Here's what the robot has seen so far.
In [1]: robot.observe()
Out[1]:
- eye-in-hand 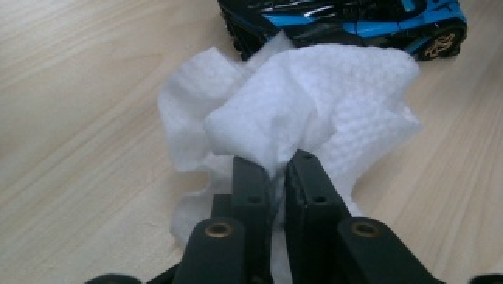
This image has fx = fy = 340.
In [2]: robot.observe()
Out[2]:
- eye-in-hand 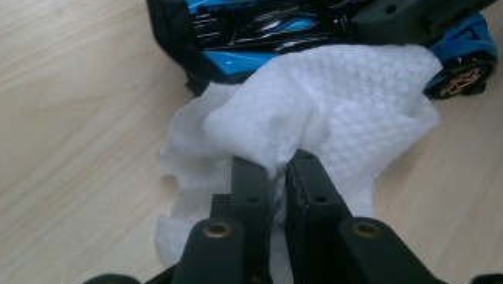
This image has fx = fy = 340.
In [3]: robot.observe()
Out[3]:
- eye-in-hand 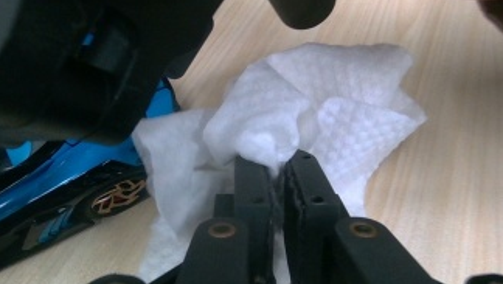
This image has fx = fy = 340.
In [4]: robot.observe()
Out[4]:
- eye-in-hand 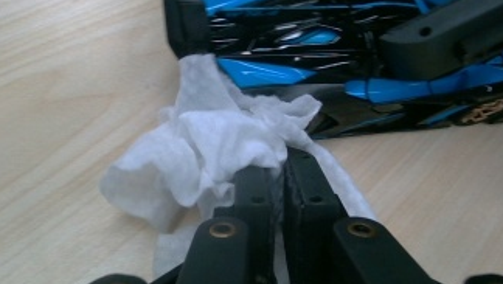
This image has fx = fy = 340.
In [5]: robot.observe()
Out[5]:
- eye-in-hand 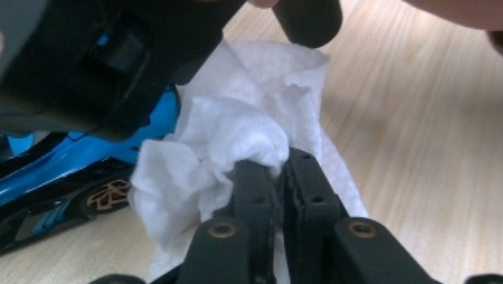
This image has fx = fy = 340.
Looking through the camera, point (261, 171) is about 7.8 cm away.
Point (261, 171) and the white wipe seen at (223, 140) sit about 1.2 cm from each other.
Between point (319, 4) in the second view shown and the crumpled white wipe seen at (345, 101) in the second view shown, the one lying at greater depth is point (319, 4) in the second view shown.
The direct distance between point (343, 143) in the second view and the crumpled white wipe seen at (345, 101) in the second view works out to 1.2 cm.
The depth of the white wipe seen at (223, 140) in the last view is 8.2 cm.
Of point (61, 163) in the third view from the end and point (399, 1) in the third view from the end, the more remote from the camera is point (399, 1) in the third view from the end.
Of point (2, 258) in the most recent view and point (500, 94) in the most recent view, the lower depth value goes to point (2, 258) in the most recent view.
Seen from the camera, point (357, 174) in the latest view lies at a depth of 13.6 cm.
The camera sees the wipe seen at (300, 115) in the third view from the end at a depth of 9.0 cm.
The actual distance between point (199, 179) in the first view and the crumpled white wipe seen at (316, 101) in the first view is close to 5.8 cm.
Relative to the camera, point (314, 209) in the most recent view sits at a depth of 6.2 cm.
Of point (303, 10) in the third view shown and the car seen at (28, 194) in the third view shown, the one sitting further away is point (303, 10) in the third view shown.
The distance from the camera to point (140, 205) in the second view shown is 10.9 cm.
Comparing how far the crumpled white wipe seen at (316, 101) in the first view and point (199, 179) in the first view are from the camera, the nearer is the crumpled white wipe seen at (316, 101) in the first view.
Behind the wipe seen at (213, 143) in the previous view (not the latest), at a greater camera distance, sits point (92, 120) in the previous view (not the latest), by 3.6 cm.
